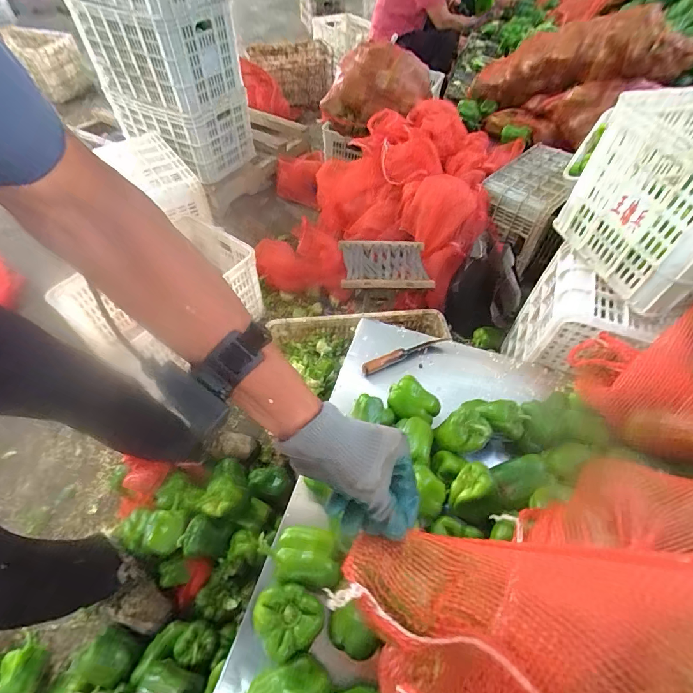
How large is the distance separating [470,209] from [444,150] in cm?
26.9

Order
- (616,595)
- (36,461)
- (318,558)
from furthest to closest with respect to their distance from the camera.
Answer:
(36,461) → (318,558) → (616,595)

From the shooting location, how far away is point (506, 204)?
1.316m

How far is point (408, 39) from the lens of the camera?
201.4cm

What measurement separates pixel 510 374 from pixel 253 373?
676 millimetres

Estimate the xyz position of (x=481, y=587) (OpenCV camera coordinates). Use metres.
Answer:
(0.115, 0.205, 0.318)

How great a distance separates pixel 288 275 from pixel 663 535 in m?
1.236

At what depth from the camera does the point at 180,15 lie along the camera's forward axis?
3.915 feet

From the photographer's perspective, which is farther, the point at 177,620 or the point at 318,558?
the point at 177,620

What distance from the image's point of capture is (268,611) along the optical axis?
49.5 centimetres

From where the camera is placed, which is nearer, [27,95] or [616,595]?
[27,95]

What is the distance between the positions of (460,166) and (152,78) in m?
1.144

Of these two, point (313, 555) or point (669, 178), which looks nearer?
point (313, 555)

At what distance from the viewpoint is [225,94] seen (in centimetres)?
143.0

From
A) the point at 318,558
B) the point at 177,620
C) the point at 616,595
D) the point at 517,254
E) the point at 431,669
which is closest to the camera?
the point at 616,595

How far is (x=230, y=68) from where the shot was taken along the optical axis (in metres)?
1.405

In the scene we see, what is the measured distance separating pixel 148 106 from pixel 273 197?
566mm

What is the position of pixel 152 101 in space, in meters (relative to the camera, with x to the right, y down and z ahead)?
(-0.720, -0.910, 1.390)

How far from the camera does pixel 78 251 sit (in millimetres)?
294

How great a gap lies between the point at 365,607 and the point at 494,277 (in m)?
1.074

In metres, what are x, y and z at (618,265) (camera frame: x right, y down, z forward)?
(0.573, -0.172, 0.789)

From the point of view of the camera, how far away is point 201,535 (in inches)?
31.67

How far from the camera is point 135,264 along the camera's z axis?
0.996 ft
